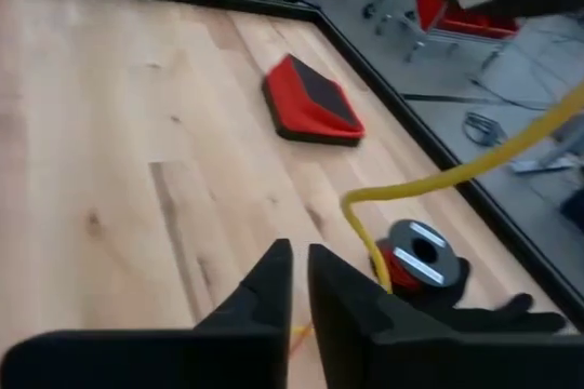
- In the wrist-mounted camera's picture, how far above or below the tool's aim does the black glove @ (509, 319) appear?
- Down 14.7 cm.
- Estimate the camera's range to the black glove @ (509, 319).
- 29.6 cm.
- Is the black glove @ (509, 319) to the gripper's left or to its right?
- Right.
